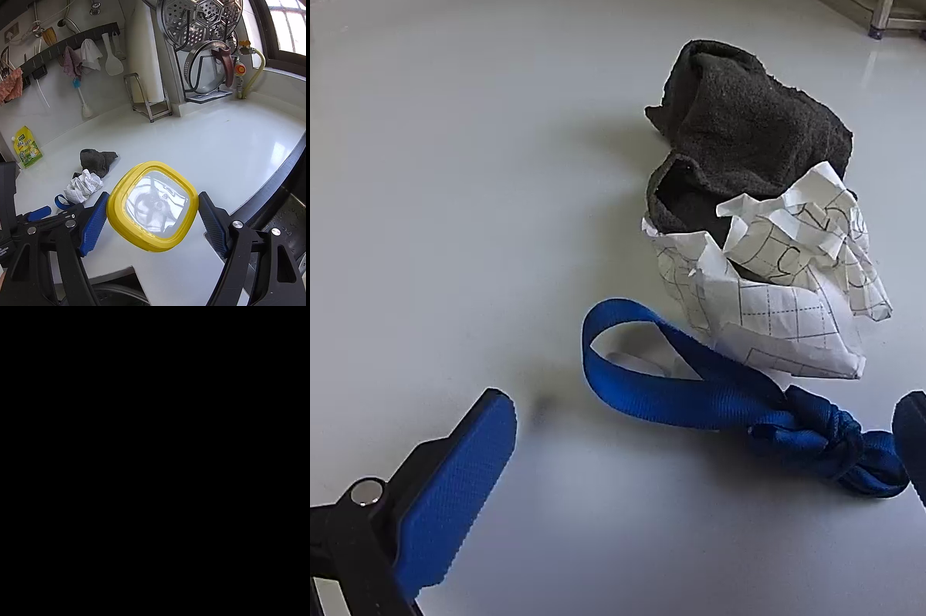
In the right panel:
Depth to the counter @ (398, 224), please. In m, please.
Approximately 0.186m.
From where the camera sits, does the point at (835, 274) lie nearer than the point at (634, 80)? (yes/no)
Yes.
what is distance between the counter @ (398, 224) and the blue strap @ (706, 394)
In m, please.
Approximately 0.146m.
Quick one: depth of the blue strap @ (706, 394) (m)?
Approximately 0.121m.
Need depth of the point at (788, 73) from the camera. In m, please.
Approximately 0.252m.
